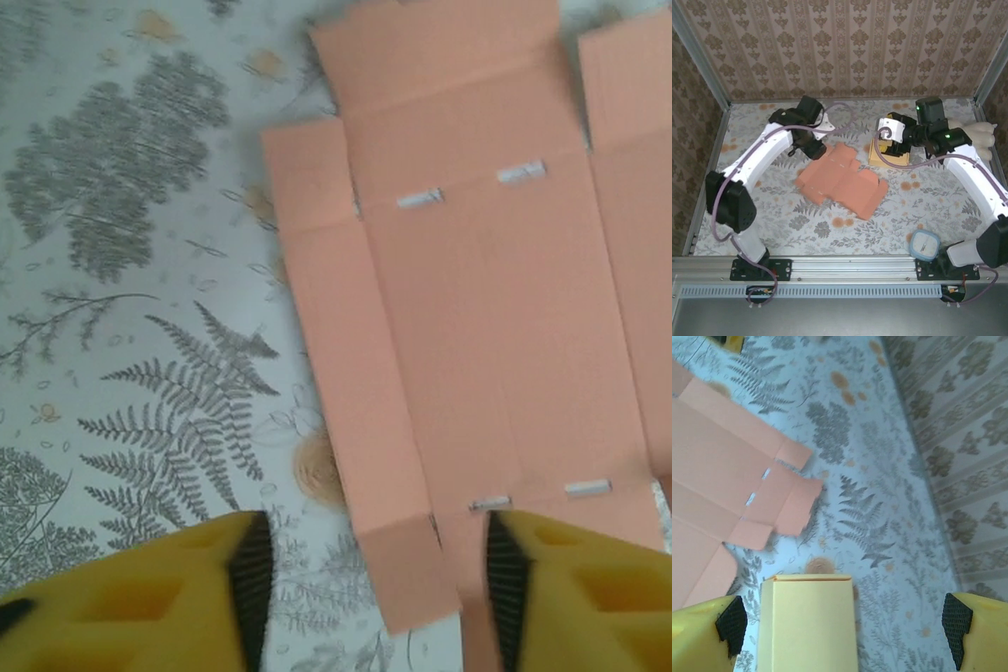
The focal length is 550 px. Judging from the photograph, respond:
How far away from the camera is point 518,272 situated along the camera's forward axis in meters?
0.238

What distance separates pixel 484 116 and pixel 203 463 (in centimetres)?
21.5

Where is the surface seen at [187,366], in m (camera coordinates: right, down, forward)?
(-0.075, 0.015, 0.283)

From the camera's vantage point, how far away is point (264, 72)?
0.253 meters

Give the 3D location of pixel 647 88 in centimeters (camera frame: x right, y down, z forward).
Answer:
(12.8, -10.2, 21.6)

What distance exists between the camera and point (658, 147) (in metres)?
0.218

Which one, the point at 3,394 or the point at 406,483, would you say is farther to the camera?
the point at 3,394

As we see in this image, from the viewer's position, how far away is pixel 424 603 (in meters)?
0.242

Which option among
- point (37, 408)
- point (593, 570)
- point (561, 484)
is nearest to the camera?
point (593, 570)

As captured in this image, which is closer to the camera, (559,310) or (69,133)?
(559,310)

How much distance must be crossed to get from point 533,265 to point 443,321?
46 millimetres

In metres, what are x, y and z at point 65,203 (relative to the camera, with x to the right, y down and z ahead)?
(-0.137, -0.067, 0.287)

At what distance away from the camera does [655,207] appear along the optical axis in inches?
8.72

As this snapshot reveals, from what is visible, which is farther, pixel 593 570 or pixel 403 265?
pixel 403 265

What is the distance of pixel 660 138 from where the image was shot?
0.218m

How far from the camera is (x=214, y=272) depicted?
0.272 meters

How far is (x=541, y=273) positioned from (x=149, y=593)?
20.8 cm

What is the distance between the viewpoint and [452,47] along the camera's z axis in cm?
23.2

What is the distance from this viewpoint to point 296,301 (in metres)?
0.264

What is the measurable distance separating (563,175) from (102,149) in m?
0.220

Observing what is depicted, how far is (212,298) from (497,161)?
0.148 m

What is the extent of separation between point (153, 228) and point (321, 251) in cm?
8.7

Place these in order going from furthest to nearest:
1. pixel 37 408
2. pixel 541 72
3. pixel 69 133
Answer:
pixel 37 408
pixel 69 133
pixel 541 72
